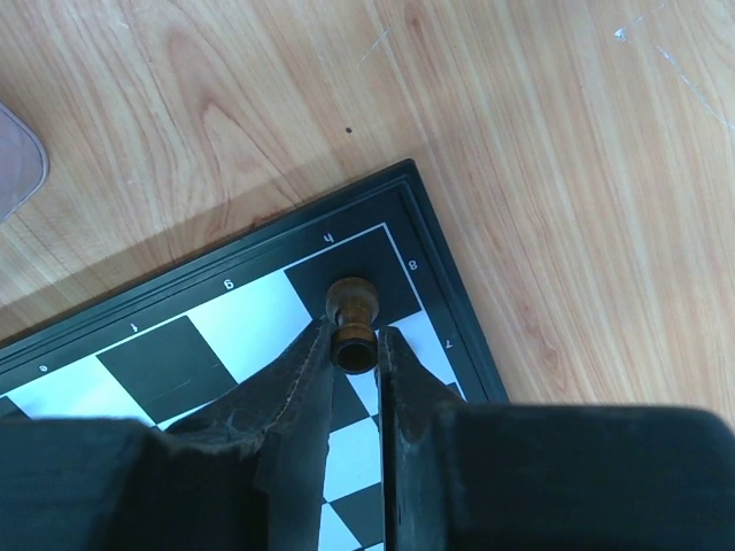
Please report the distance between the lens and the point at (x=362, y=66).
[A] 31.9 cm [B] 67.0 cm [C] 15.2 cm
C
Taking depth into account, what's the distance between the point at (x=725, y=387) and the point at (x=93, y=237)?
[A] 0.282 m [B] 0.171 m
A
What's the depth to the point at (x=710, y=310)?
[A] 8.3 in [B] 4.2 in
A
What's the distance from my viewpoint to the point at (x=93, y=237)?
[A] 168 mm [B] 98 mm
A
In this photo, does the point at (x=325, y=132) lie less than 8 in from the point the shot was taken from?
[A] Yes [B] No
A
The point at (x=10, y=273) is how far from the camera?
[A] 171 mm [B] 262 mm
A
